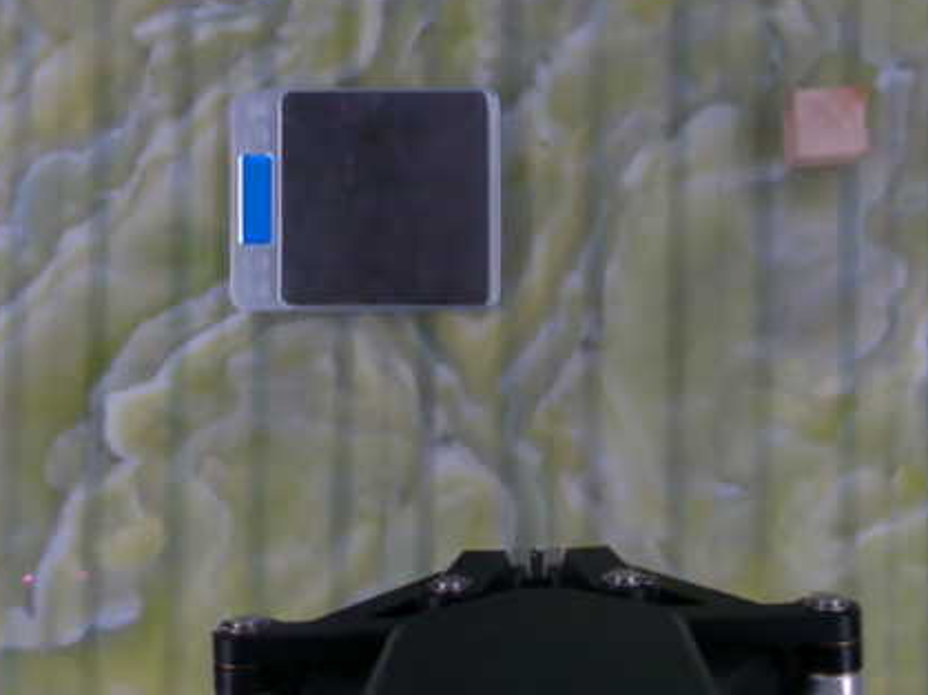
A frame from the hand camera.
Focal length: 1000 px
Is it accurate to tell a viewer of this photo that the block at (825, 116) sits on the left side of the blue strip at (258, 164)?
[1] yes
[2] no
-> [2] no
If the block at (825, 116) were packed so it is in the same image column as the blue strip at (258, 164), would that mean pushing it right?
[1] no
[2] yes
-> [1] no
